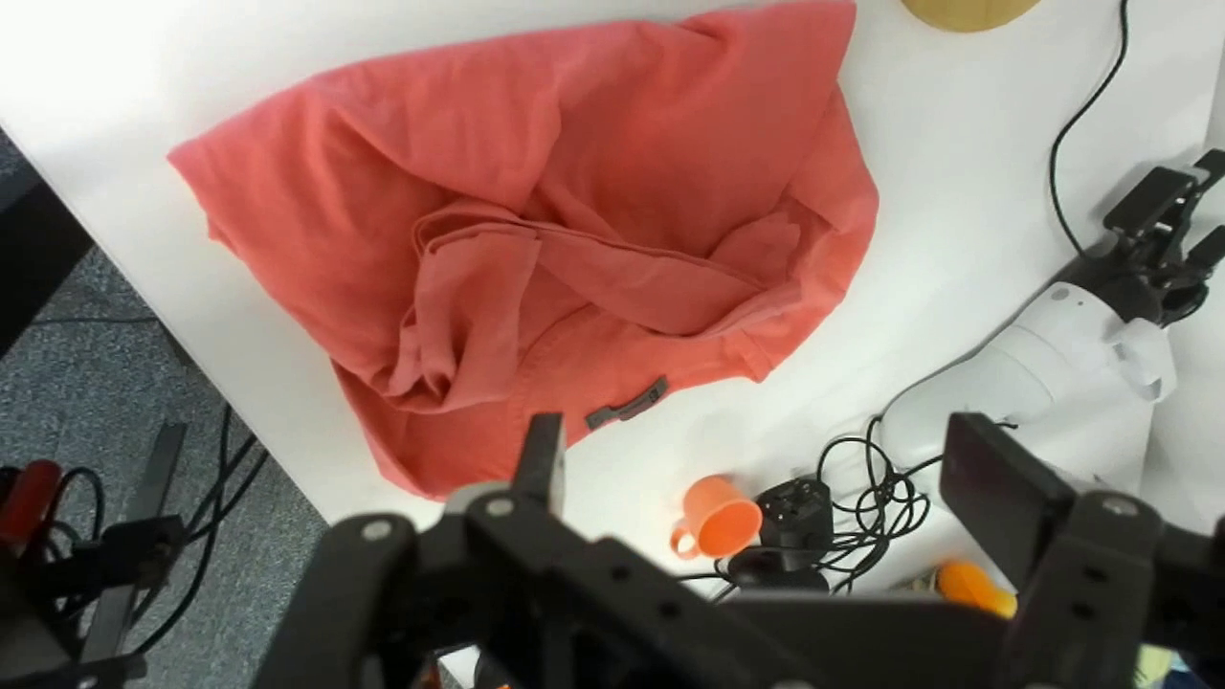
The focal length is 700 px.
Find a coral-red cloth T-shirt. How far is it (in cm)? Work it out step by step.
Position in the image: (550, 216)
Opposite edges: (298, 320), (845, 109)
Span in the image = √((845 - 298)² + (320 - 109)²) = 586 px
Real span ≈ 33.5 cm
Depth = focal length · real span / span in the image = 700 · 33.5 / 586 = 40.0 cm
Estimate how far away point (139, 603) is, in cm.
41.1
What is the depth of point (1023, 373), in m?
0.570
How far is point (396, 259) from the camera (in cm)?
36.8
